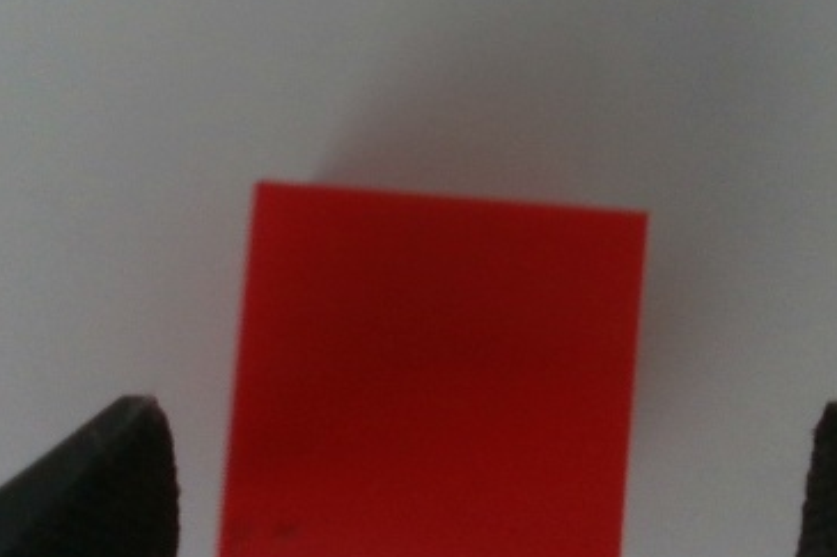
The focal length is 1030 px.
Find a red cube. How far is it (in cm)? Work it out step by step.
Pixel: (427, 452)
Edges: (237, 383), (630, 414)
Apparent size = √((630 − 237)² + (414 − 383)²) = 394 px
Real size ≈ 5.1 cm
Distance from the camera = focal length × real size / apparent size = 1030 × 5.1 / 394 = 13.3 cm
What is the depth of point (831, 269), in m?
0.174
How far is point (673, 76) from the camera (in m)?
0.175
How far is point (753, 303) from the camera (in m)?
0.174
